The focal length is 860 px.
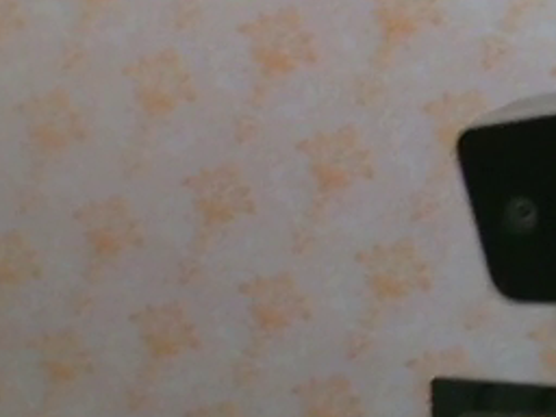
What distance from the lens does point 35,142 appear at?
2.184 feet

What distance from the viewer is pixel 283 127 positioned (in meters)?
0.628

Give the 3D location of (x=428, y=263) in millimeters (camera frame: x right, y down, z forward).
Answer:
(112, 41, 637)

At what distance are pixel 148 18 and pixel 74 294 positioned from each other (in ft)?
0.758

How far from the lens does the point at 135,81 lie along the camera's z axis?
0.638 m

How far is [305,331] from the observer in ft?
2.194

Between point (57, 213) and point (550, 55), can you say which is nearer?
point (550, 55)

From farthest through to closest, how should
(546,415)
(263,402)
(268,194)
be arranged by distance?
(263,402)
(268,194)
(546,415)

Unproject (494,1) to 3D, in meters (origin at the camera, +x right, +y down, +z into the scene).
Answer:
(0.147, -0.141, 0.578)

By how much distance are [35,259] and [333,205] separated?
24.8 centimetres

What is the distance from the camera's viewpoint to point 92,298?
693 mm

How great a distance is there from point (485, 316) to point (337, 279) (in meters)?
0.114

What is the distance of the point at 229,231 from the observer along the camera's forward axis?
658 millimetres

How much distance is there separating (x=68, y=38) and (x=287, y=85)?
17.0 centimetres

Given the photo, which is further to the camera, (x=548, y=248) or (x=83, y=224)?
(x=83, y=224)

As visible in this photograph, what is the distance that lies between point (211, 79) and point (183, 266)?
5.86 inches

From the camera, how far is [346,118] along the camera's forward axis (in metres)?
0.618

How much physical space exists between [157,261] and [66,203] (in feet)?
0.281

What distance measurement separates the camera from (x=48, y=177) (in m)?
0.671

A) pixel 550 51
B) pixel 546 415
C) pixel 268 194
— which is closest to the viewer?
pixel 546 415

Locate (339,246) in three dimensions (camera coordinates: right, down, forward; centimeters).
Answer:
(4.7, 2.8, 64.5)

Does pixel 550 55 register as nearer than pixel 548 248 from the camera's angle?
No

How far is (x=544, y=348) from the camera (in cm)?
63.8
